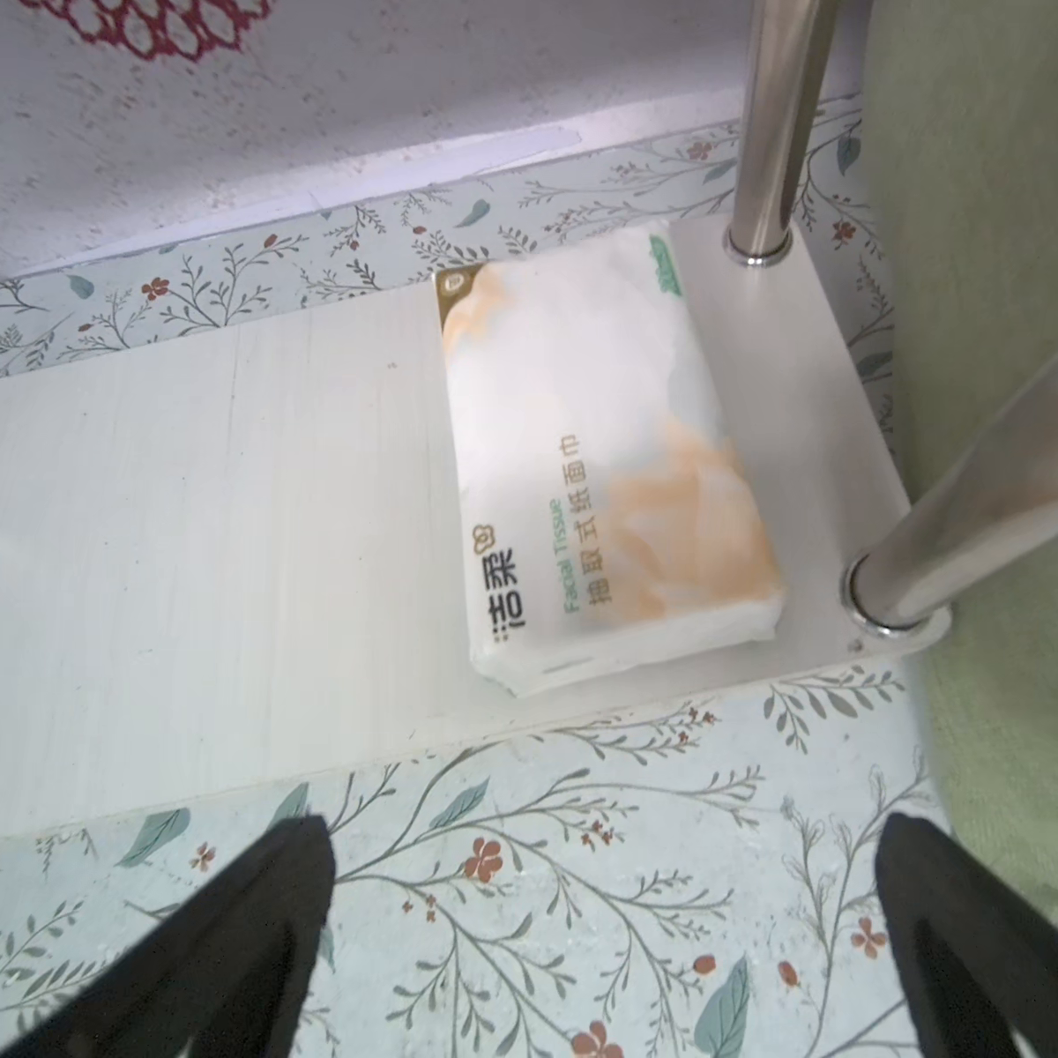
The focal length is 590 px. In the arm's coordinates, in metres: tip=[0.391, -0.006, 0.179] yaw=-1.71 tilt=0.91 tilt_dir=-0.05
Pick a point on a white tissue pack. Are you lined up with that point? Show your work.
White tissue pack: pixel (619, 560)
Where the gripper would land, going straight down: (650, 836)
Gap right in the image ≈ -0.002 m
Gap up in the image ≈ 0.064 m
Image right, in the arm's axes = (cos(yaw), sin(yaw)) = (cos(-1.71), sin(-1.71)) = (-0.139, -0.990)
Image up, in the arm's axes = (-sin(yaw), cos(yaw)) = (0.990, -0.139)
Move = gap right · image right + gap up · image up = -0.002 · (-0.139, -0.990) + 0.064 · (0.990, -0.139) = (0.064, -0.007) m
Target = tip + move = (0.391, -0.006) + (0.064, -0.007) = (0.455, -0.013) m
Distance to move = √(0.064² + (-0.007)²) = 0.064 m
Lined up (within 0.02 m)? 0.064 ≥ 0.02, so no
